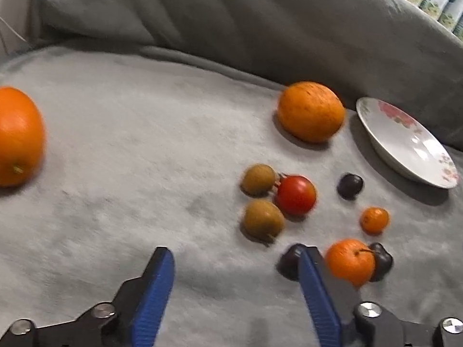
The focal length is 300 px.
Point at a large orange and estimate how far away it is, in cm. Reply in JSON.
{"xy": [5, 136], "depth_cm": 14.1}
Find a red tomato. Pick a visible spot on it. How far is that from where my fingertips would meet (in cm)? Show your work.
Where the fingertips would meet: pixel (236, 254), depth ≈ 13.1 cm
Red tomato: pixel (295, 194), depth ≈ 21.9 cm
Ahead = object depth − fingertip depth = 21.9 − 13.1 = 8.8 cm
Right of the fingertips ≈ 4.4 cm
Down from the fingertips ≈ -2.2 cm
Total distance = √(ahead² + right² + down²) = √(8.8² + 4.4² + (-2.2)²) = 10.1 cm
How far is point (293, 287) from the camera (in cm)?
18.2
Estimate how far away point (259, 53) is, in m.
0.35
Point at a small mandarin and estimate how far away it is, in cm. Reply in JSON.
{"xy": [375, 220], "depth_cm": 23.6}
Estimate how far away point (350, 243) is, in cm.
18.9
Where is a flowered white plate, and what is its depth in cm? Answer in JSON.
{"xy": [425, 166], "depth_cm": 36.3}
